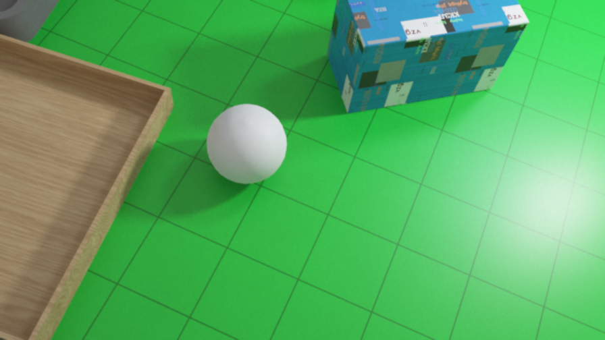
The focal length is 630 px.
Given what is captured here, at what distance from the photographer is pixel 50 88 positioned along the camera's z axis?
1.613 feet

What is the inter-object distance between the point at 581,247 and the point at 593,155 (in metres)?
0.08

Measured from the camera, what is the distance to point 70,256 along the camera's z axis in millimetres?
427

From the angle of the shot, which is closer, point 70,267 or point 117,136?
point 70,267

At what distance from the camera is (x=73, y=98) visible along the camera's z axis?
48.9 centimetres

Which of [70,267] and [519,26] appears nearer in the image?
[70,267]

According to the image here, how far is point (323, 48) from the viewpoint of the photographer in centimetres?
53.7

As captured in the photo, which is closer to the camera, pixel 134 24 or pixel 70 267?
pixel 70 267

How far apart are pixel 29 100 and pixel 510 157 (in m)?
0.38

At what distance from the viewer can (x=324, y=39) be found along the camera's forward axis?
1.779ft

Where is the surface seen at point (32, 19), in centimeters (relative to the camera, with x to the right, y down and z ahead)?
(-21.7, -12.1, 50.7)

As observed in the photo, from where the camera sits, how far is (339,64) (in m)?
0.50

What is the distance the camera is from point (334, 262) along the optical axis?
1.455 ft

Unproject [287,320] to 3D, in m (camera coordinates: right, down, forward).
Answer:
(-0.010, 0.101, 0.421)

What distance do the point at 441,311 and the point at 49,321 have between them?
0.26m

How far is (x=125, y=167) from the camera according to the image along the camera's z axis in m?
0.44

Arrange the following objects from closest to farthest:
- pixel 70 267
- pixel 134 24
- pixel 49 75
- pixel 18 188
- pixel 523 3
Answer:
pixel 70 267 < pixel 18 188 < pixel 49 75 < pixel 134 24 < pixel 523 3

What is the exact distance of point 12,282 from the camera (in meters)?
0.41

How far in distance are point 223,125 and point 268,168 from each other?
0.04 m

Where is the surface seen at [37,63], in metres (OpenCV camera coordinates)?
(-0.210, -0.084, 0.500)

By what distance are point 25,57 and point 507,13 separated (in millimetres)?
370

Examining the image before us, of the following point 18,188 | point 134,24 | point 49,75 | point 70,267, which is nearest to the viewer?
point 70,267

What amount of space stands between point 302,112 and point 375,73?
70mm
